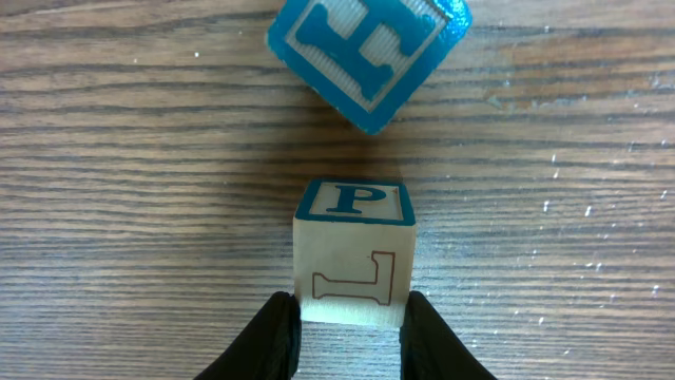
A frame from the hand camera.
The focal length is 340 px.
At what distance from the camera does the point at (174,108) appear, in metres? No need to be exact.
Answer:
0.10 m, roughly.
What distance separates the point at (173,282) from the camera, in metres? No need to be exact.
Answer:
Maybe 0.13 m.
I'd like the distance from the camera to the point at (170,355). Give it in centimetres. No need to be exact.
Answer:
Its depth is about 14 cm.
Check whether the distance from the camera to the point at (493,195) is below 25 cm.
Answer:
Yes
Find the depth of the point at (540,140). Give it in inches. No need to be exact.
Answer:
The depth is 4 in.
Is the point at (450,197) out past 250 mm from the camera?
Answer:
No
